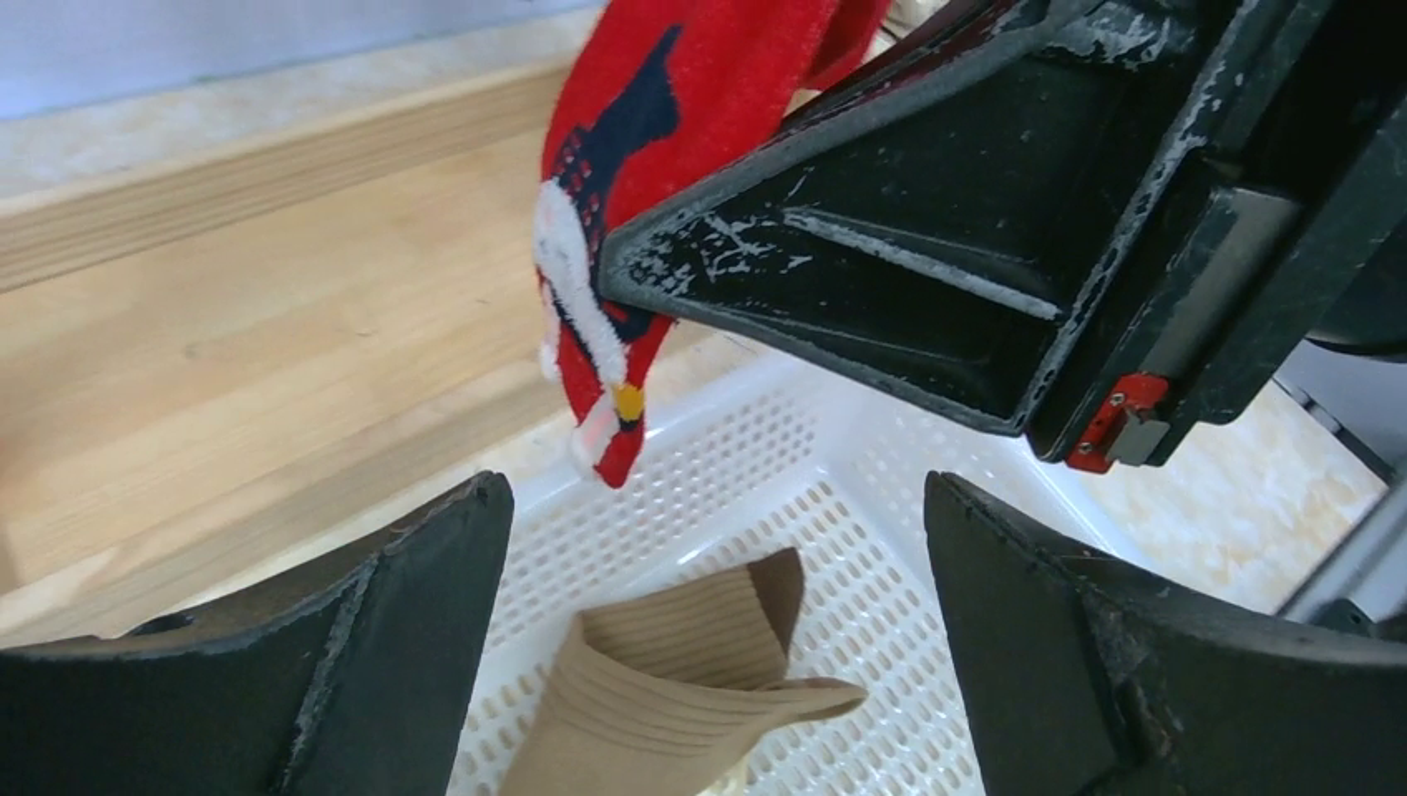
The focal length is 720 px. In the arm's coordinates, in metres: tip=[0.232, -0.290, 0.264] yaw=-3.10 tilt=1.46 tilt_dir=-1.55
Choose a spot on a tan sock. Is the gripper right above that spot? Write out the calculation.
Tan sock: pixel (671, 689)
Where the gripper would land: (640, 685)
Offset right in the image ≈ 0.012 m
Offset up in the image ≈ -0.002 m
Image right, in the arm's axes = (cos(yaw), sin(yaw)) = (cos(-3.10), sin(-3.10)) = (-0.999, -0.042)
Image up, in the arm's axes = (-sin(yaw), cos(yaw)) = (0.042, -0.999)
Move = offset right * image right + offset up * image up = 0.012 * (-0.999, -0.042) + (-0.002) * (0.042, -0.999) = (-0.012, 0.001) m
Target = tip + move = (0.232, -0.290) + (-0.012, 0.001) = (0.220, -0.289) m
Distance to move = sqrt((-0.012)^2 + 0.001^2) = 0.012 m
Lined up (within 0.02 m)? 0.012 < 0.02, so yes
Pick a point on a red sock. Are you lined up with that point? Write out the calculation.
Red sock: pixel (691, 70)
Where the gripper would land: (640, 685)
Offset right in the image ≈ -0.015 m, ignoring height (the point only appears right of the landing spot because of the viewpoint)
Offset up in the image ≈ 0.051 m
Image right, in the arm's axes = (cos(yaw), sin(yaw)) = (cos(-3.10), sin(-3.10)) = (-0.999, -0.042)
Image up, in the arm's axes = (-sin(yaw), cos(yaw)) = (0.042, -0.999)
Move = offset right * image right + offset up * image up = -0.015 * (-0.999, -0.042) + 0.051 * (0.042, -0.999) = (0.017, -0.050) m
Target = tip + move = (0.232, -0.290) + (0.017, -0.050) = (0.249, -0.340) m
Distance to move = sqrt(0.017^2 + (-0.050)^2) = 0.053 m
Lined up (within 0.02 m)? 0.053 >= 0.02, so no
